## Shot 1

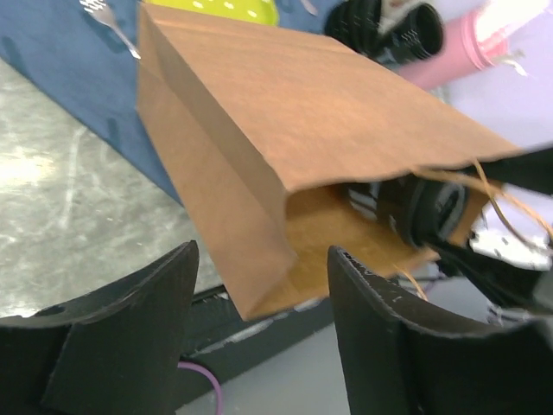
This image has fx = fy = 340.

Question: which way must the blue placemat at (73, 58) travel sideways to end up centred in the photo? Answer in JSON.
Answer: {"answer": "right"}

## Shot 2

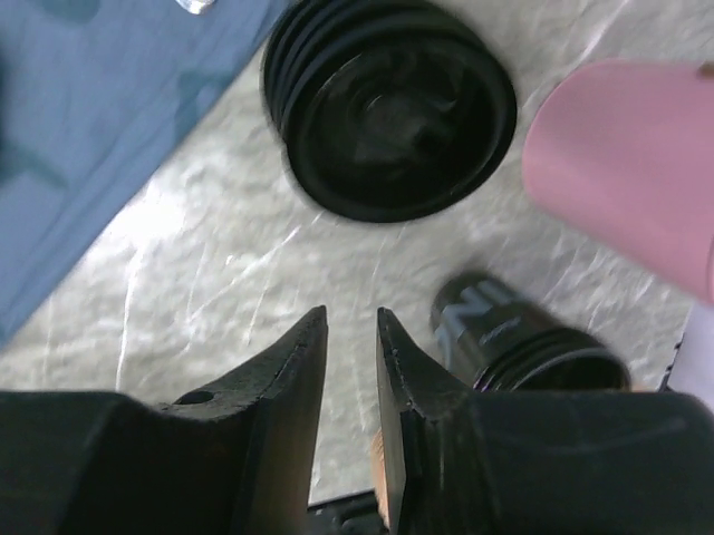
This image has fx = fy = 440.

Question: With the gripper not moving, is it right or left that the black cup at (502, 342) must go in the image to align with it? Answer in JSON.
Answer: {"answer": "left"}

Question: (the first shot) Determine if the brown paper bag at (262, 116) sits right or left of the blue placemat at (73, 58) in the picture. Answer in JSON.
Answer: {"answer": "right"}

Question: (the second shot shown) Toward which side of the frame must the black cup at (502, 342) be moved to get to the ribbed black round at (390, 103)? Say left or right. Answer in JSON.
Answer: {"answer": "left"}

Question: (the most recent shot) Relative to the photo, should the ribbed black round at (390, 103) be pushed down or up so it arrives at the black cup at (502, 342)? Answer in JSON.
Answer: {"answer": "down"}

